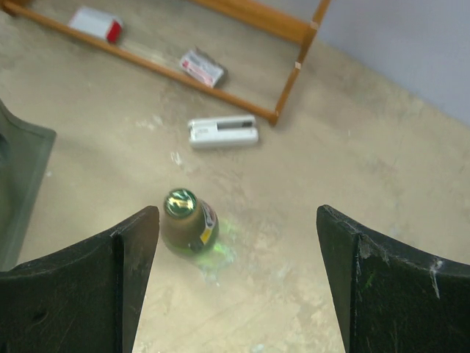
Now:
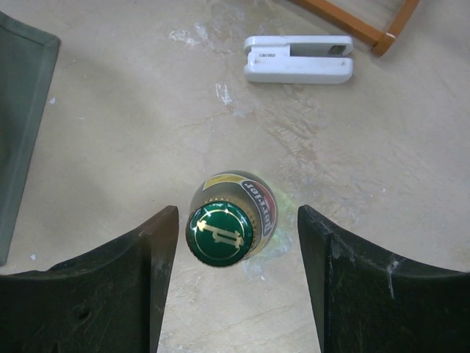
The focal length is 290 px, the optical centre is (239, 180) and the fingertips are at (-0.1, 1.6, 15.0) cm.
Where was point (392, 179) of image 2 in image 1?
[297, 202]
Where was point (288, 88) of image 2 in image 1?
[220, 150]
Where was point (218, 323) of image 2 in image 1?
[188, 326]
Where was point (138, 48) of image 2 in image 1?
[114, 133]
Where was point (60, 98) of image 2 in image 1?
[55, 172]
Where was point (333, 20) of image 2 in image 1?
[241, 107]
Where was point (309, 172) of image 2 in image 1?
[241, 203]
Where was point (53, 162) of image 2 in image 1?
[48, 217]
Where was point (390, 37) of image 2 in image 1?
[275, 115]
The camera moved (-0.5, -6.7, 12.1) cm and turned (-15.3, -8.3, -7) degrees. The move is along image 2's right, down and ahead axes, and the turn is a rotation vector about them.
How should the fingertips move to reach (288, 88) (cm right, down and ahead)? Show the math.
Match in image 1: (220, 150)
Lens distortion: small
Without the rotation = (220, 150) rotated by (15.3, 8.3, 7) degrees = (271, 68)
Shift in y = 68 - 88 = -20 px
Pixels from centre = 68 - 180 = -112 px
Depth = (focal length * move down - pixels from centre * move ahead) / shift = (290 * (-6.7) - (-112) * 12.1) / (-20) = (-1943 - (-1355.2)) / (-20) = -587.8 / (-20) = 29.4 cm
Right of the camera = (x - centre x) * depth / focal length = (288 - 239) * 29.4 / 290 = 5.0 cm
Down from the camera = (y - centre y) * depth / focal length = (88 - 180) * 29.4 / 290 = -9.3 cm
Offset = (right, down, depth) - fingertips = (5.0, -9.3, 29.4) - (-0.1, 1.6, 15.0) = (5.1, -10.9, 14.4) cm
Between the fingers? no
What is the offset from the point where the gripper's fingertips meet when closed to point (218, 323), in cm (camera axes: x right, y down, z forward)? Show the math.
Match in image 1: (188, 326)
Lens distortion: small
Without the rotation = (188, 326) rotated by (15.3, 8.3, 7) degrees = (222, 233)
Shift in y = 233 - 323 = -90 px
Pixels from centre = 233 - 180 = 53 px
Depth = (focal length * move down - pixels from centre * move ahead) / shift = (290 * (-6.7) - 53 * 12.1) / (-90) = (-1943 - 641.3) / (-90) = -2584.3 / (-90) = 28.7 cm
Right of the camera = (x - centre x) * depth / focal length = (218 - 239) * 28.7 / 290 = -2.1 cm
Down from the camera = (y - centre y) * depth / focal length = (323 - 180) * 28.7 / 290 = 14.2 cm
Offset = (right, down, depth) - fingertips = (-2.1, 14.2, 28.7) - (-0.1, 1.6, 15.0) = (-2.0, 12.6, 13.7) cm
Between the fingers? no
